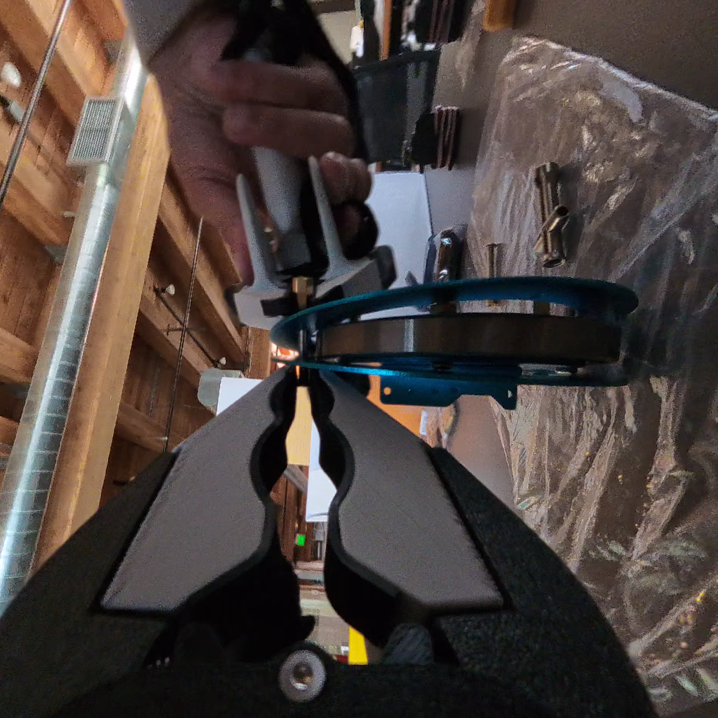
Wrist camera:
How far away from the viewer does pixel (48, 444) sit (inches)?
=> Somewhere near 93.7 in.
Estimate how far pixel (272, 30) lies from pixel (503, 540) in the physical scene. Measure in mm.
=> Around 214 mm.
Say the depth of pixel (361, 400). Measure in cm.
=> Looks like 11.2 cm.
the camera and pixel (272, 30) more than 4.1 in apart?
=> Yes.
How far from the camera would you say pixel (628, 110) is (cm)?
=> It's about 15.8 cm away.
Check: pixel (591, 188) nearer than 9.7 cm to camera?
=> No.
